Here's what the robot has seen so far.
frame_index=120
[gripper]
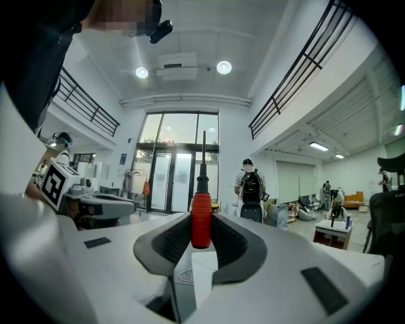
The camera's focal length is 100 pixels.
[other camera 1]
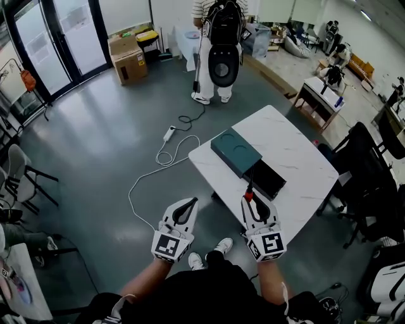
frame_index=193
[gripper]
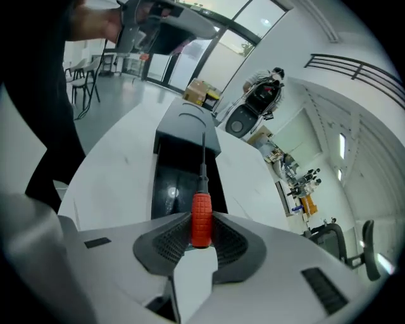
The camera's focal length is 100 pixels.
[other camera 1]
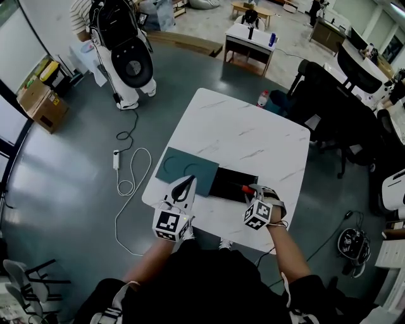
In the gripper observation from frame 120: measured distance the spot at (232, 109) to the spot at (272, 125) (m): 2.2
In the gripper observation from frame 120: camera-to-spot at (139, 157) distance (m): 3.6
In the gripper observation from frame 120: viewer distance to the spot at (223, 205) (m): 3.0
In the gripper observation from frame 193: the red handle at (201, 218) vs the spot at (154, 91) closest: red handle at (201, 218)
